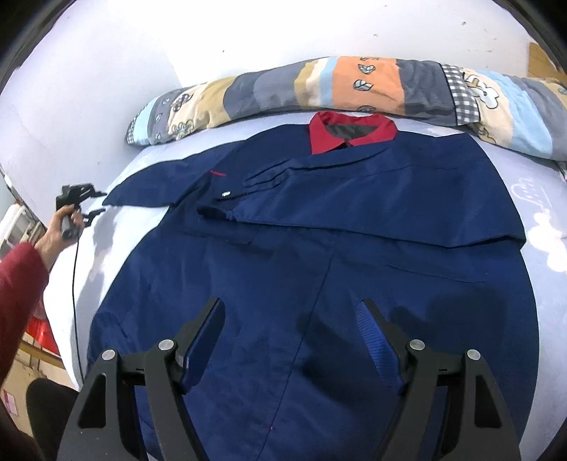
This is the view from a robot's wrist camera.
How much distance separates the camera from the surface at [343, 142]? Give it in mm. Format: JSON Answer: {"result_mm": 323}
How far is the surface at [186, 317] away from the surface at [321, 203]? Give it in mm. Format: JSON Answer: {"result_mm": 190}
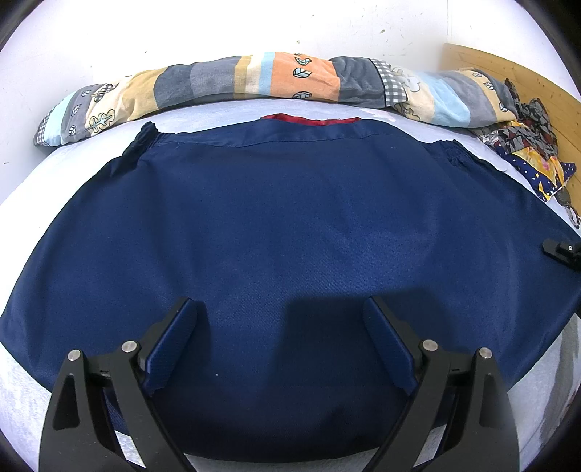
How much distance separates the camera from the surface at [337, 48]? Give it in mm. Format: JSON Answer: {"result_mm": 722}
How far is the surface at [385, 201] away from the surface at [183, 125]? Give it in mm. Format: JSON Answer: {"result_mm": 393}
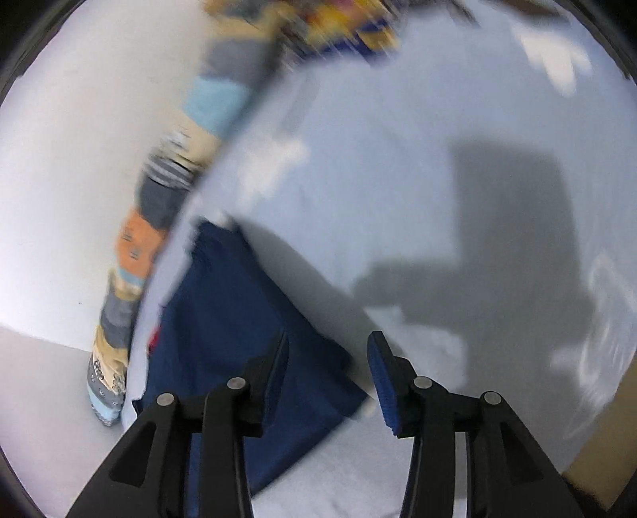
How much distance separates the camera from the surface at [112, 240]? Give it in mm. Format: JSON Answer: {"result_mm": 809}
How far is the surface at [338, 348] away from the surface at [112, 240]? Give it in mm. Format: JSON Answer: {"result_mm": 1183}
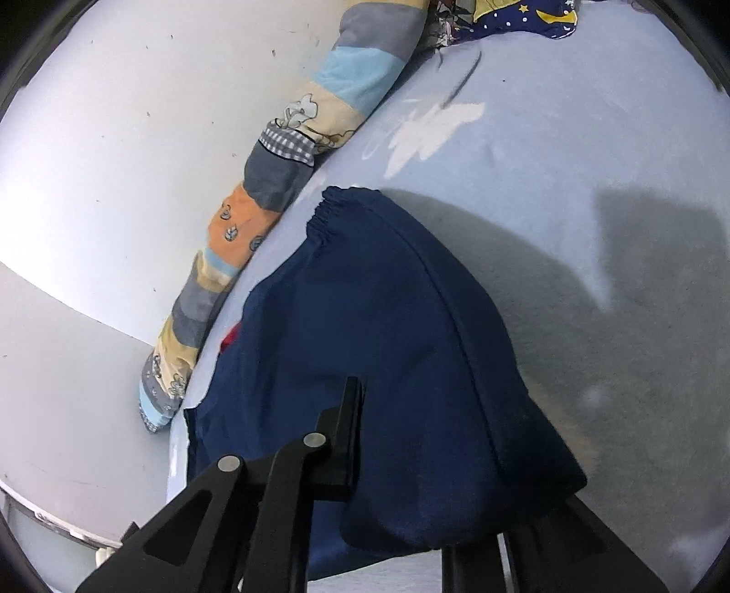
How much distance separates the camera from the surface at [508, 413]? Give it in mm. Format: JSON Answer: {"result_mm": 75}
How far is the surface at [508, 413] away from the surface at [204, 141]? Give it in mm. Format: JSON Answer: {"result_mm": 1161}
